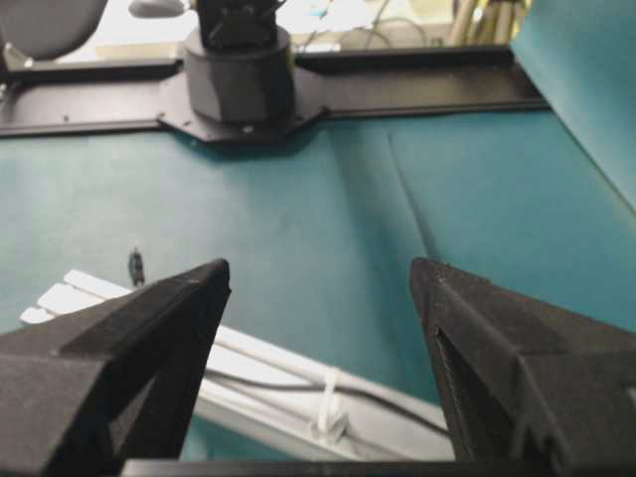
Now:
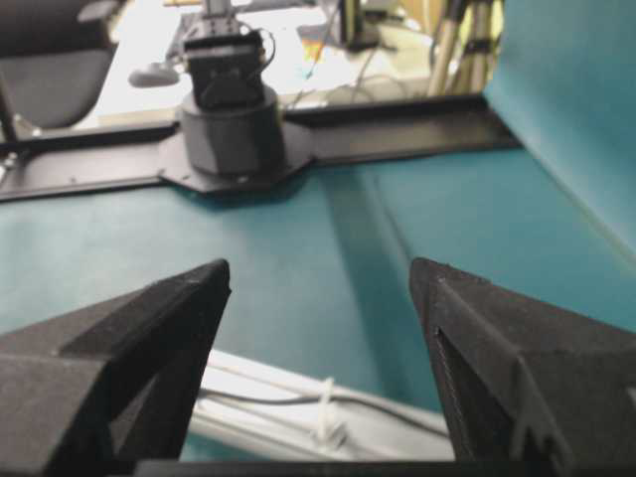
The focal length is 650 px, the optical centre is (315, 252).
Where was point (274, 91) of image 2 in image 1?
[288, 33]
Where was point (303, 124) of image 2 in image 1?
[315, 71]
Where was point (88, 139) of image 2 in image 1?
[84, 74]
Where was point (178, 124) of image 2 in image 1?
[180, 63]
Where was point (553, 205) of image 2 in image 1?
[578, 177]
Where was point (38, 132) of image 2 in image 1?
[30, 63]
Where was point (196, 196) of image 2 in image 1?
[197, 144]
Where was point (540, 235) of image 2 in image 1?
[563, 209]
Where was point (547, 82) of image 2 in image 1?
[582, 41]
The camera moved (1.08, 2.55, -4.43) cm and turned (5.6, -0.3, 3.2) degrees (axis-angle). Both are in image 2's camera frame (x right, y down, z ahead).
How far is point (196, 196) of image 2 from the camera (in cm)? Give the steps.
In image 1: (197, 144)
Lens distortion: small
Corrected for the turn = (197, 144) rotated by (-5.6, 0.3, -3.2) degrees = (198, 215)
Disparity in y = 215 - 196 = 19 px
Pixels from centre = 215 - 252 = -37 px
Depth = (focal length * move down - pixels from centre * move ahead) / disparity = (650 * 2.55 - (-37) * (-4.43)) / 19 = (1657.5 - 163.91) / 19 = 1493.59 / 19 = 78.6 cm
